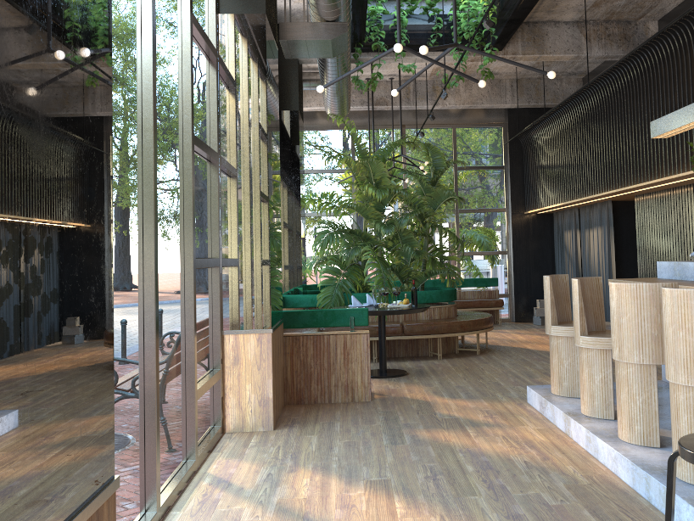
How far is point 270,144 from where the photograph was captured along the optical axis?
20.1 ft

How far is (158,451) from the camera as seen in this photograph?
13.1 feet

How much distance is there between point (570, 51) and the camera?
993cm

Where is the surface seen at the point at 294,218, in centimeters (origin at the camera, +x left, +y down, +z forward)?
(68, -56, 995)

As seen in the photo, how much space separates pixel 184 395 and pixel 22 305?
3525 millimetres

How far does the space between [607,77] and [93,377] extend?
8578 millimetres

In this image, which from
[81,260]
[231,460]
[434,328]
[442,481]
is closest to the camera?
[81,260]

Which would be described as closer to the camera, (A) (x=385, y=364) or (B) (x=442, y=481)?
(B) (x=442, y=481)

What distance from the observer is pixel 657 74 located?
779cm

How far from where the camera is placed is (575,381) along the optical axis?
5973 mm

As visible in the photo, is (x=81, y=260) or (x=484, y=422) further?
(x=484, y=422)

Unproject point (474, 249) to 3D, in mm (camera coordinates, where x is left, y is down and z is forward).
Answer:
(-2425, -217, 14191)

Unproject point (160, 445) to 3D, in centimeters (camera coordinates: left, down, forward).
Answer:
(101, 101, 428)

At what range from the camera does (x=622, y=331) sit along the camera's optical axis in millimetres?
4516

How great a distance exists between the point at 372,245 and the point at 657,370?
3.85 metres

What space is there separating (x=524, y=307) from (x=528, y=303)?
0.11m

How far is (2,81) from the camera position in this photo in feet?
4.53

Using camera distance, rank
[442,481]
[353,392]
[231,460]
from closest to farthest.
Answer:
1. [442,481]
2. [231,460]
3. [353,392]

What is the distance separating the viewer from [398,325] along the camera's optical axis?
9358 mm

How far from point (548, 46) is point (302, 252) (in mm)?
4344

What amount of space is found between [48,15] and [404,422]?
4898 millimetres

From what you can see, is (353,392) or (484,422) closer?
(484,422)

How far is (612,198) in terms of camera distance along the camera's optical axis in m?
10.2
